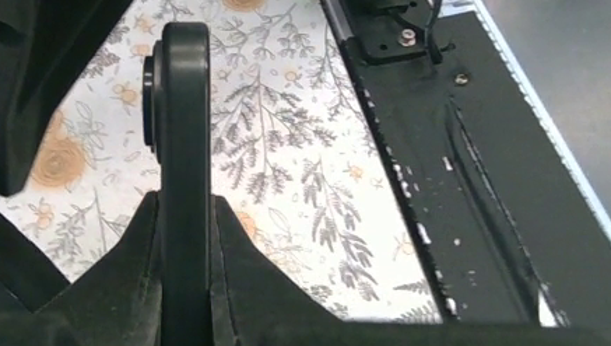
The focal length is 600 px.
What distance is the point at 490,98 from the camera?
48.9 cm

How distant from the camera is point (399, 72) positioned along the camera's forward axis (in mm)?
493

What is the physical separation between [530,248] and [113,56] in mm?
338

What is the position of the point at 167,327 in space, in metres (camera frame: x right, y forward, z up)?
(-0.020, 0.084, -0.022)

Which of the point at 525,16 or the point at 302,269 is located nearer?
the point at 302,269

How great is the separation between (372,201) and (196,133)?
35.4cm

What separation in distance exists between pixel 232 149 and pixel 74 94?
5.31 inches

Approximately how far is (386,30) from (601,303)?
0.245m

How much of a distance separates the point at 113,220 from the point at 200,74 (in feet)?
1.111

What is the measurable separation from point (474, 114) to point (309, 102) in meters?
0.124

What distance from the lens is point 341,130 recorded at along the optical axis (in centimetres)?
46.4

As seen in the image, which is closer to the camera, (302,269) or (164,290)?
(164,290)

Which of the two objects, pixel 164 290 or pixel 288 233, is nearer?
pixel 164 290

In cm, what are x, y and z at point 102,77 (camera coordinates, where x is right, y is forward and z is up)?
(-16.3, 46.2, 7.6)

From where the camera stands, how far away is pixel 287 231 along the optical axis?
0.419m

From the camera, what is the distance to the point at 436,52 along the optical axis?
474 millimetres

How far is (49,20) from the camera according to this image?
155 mm

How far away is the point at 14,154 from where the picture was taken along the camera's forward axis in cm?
16.6

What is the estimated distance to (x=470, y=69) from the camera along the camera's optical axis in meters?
0.501

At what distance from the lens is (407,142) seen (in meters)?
0.464

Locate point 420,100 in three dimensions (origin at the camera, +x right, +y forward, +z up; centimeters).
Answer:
(8.6, 48.3, 5.7)

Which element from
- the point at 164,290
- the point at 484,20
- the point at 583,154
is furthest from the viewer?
the point at 484,20

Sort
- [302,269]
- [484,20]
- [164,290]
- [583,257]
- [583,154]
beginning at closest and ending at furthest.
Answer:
1. [164,290]
2. [302,269]
3. [583,257]
4. [583,154]
5. [484,20]
